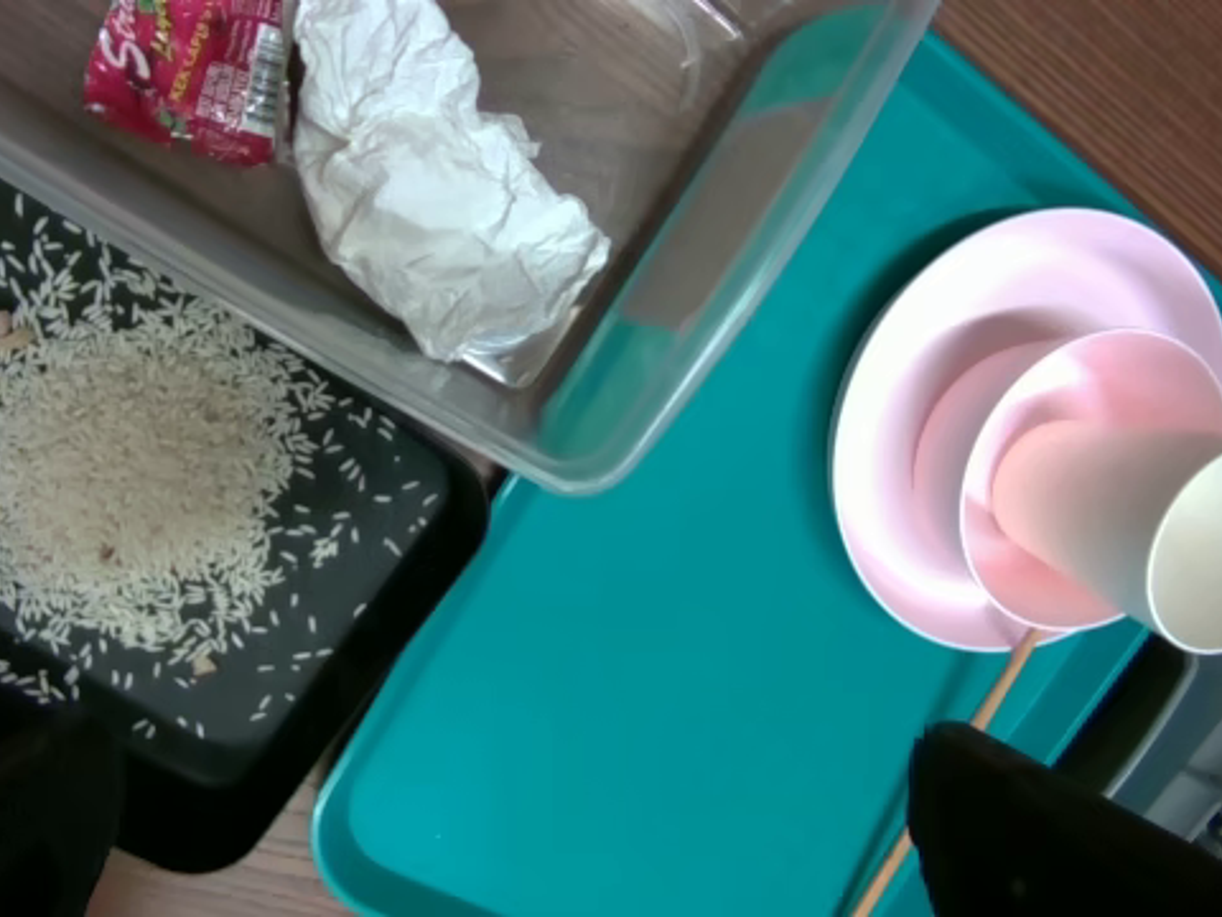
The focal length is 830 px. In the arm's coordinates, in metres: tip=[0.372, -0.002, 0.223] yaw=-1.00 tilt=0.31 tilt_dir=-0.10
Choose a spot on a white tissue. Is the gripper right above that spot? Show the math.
White tissue: at (474, 250)
Going straight down, the gripper lands at: (402, 423)
Gap right in the image ≈ 0.021 m
Gap up in the image ≈ 0.062 m
Image right, in the arm's axes = (cos(yaw), sin(yaw)) = (cos(-1.00), sin(-1.00)) = (0.540, -0.841)
Image up, in the arm's axes = (-sin(yaw), cos(yaw)) = (0.841, 0.540)
Move = gap right × image right + gap up × image up = 0.021 × (0.540, -0.841) + 0.062 × (0.841, 0.540) = (0.063, 0.016) m
New position = tip + move = (0.372, -0.002) + (0.063, 0.016) = (0.435, 0.014) m
Distance to move = √(0.063² + 0.016²) = 0.065 m
Lined up (within 0.02 m)? 0.065 ≥ 0.02, so no
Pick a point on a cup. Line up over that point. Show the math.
Cup: at (1174, 518)
Going straight down, the gripper lands at: (402, 423)
Gap right in the image ≈ 0.246 m
Gap up in the image ≈ -0.022 m
Image right, in the arm's axes = (cos(yaw), sin(yaw)) = (cos(-1.00), sin(-1.00)) = (0.540, -0.841)
Image up, in the arm's axes = (-sin(yaw), cos(yaw)) = (0.841, 0.540)
Move = gap right × image right + gap up × image up = 0.246 × (0.540, -0.841) + (-0.022) × (0.841, 0.540) = (0.114, -0.219) m
New position = tip + move = (0.372, -0.002) + (0.114, -0.219) = (0.486, -0.221) m
Distance to move = √(0.114² + (-0.219)²) = 0.247 m
Lined up to begin with (within 0.02 m)? 0.247 ≥ 0.02, so no
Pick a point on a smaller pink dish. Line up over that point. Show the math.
Smaller pink dish: at (1118, 378)
Going straight down, the gripper lands at: (402, 423)
Gap right in the image ≈ 0.287 m
Gap up in the image ≈ 0.017 m
Image right, in the arm's axes = (cos(yaw), sin(yaw)) = (cos(-1.00), sin(-1.00)) = (0.540, -0.841)
Image up, in the arm's axes = (-sin(yaw), cos(yaw)) = (0.841, 0.540)
Move = gap right × image right + gap up × image up = 0.287 × (0.540, -0.841) + 0.017 × (0.841, 0.540) = (0.169, -0.232) m
New position = tip + move = (0.372, -0.002) + (0.169, -0.232) = (0.541, -0.234) m
Distance to move = √(0.169² + (-0.232)²) = 0.287 m
Lined up to begin with (within 0.02 m)? 0.287 ≥ 0.02, so no
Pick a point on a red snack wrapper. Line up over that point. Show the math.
Red snack wrapper: at (187, 67)
Going straight down, the gripper lands at: (402, 423)
Gap right in the image ≈ -0.066 m
Gap up in the image ≈ 0.117 m
Image right, in the arm's axes = (cos(yaw), sin(yaw)) = (cos(-1.00), sin(-1.00)) = (0.540, -0.841)
Image up, in the arm's axes = (-sin(yaw), cos(yaw)) = (0.841, 0.540)
Move = gap right × image right + gap up × image up = -0.066 × (0.540, -0.841) + 0.117 × (0.841, 0.540) = (0.063, 0.119) m
New position = tip + move = (0.372, -0.002) + (0.063, 0.119) = (0.435, 0.117) m
Distance to move = √(0.063² + 0.119²) = 0.135 m
Lined up to begin with (within 0.02 m)? 0.135 ≥ 0.02, so no
